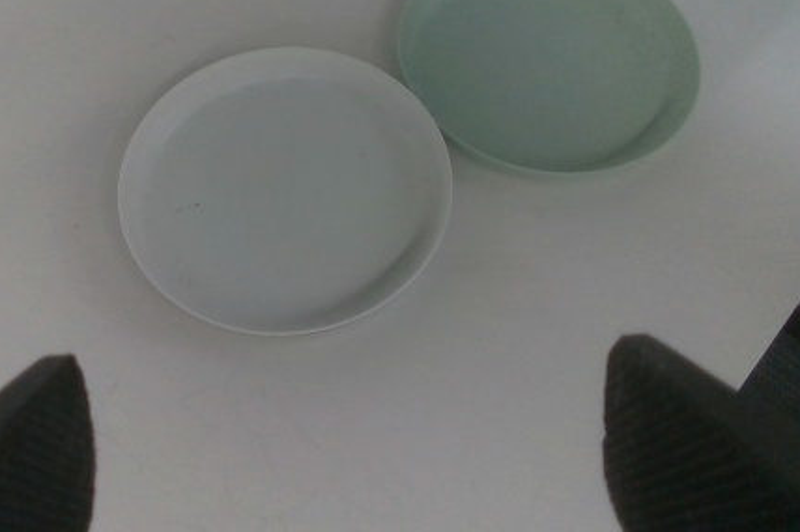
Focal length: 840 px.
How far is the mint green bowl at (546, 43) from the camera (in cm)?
54.5
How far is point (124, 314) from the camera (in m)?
0.46
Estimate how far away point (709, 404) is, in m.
0.09
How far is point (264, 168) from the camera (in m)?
0.50
